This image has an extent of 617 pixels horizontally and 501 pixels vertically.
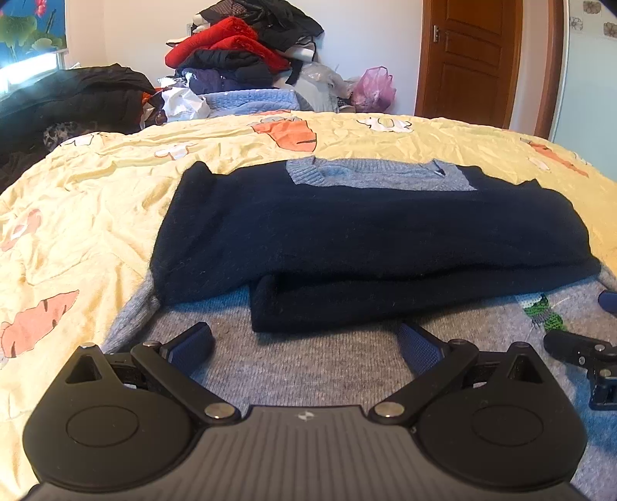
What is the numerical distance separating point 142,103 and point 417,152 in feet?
2.110

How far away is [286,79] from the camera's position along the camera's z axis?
4.789ft

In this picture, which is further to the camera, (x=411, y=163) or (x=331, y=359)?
(x=411, y=163)

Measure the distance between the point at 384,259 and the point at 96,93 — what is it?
710 mm

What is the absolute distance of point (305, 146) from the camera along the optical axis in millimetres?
353

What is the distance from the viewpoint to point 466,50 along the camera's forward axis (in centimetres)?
151.7

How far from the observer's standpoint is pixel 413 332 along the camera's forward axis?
0.117 m

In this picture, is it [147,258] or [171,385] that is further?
[147,258]

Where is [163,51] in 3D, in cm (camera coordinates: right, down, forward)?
(-116.6, -167.7, 170.0)

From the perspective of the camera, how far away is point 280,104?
2.073ft

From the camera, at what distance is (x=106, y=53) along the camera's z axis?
1.627 metres

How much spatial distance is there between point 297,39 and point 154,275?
1795 mm

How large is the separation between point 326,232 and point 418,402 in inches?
5.00

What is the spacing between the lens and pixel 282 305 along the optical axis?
5.54 inches

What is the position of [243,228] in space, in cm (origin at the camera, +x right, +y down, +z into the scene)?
(-4.0, -1.8, 18.5)

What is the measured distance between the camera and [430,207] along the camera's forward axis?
21.2 centimetres

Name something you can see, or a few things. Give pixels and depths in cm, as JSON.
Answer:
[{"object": "grey knit sweater", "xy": [328, 365], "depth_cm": 12.7}, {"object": "brown door", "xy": [470, 58], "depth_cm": 155.3}, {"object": "yellow bedsheet", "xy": [96, 212], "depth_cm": 23.4}, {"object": "pink bag", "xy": [374, 89], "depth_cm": 160.9}]

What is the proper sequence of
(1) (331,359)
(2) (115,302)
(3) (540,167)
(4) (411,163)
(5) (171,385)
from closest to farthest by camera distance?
(5) (171,385) < (1) (331,359) < (2) (115,302) < (4) (411,163) < (3) (540,167)
